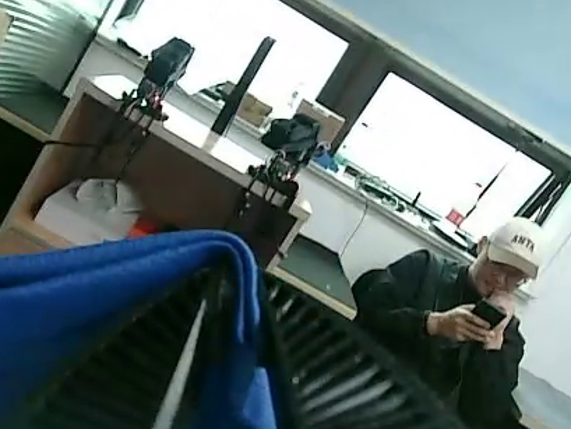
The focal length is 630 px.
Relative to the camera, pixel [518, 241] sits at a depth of 6.7 ft.
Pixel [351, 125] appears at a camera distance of 8.9 ft.
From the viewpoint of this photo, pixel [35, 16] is 6.5 ft away.
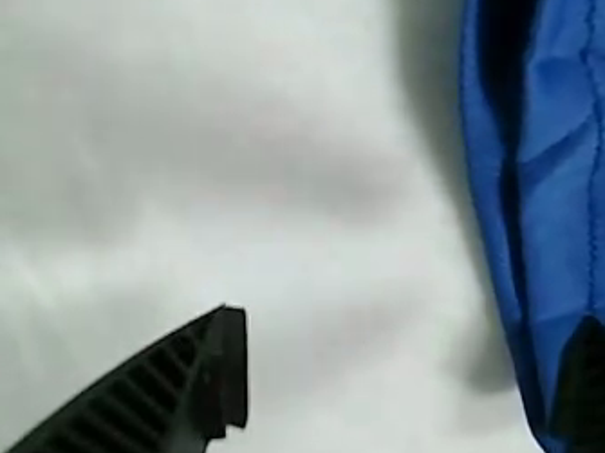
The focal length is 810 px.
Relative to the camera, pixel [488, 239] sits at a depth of 0.5 ft.
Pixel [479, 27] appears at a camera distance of 0.4 ft.
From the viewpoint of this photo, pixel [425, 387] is 0.6 ft away.
